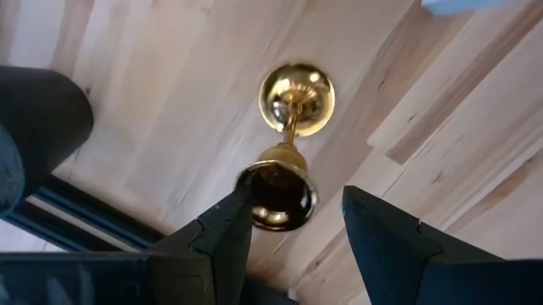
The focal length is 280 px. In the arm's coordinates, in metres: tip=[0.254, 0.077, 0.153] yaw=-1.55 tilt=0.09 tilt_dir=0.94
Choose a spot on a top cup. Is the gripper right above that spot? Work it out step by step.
Top cup: pixel (276, 196)
Where the gripper would land: (298, 198)
Error right in the image ≈ -0.010 m
Error up in the image ≈ 0.000 m
Image right, in the arm's axes = (cos(yaw), sin(yaw)) = (cos(-1.55), sin(-1.55)) = (0.021, -1.000)
Image up, in the arm's axes = (-sin(yaw), cos(yaw)) = (1.000, 0.021)
Move = error right × image right + error up × image up = -0.010 × (0.021, -1.000) + 0.000 × (1.000, 0.021) = (0.000, 0.010) m
New position = tip + move = (0.254, 0.077) + (0.000, 0.010) = (0.254, 0.087) m
Distance to move = √(0.000² + 0.010²) = 0.010 m
Lined up (within 0.02 m)? 0.010 < 0.02, so yes
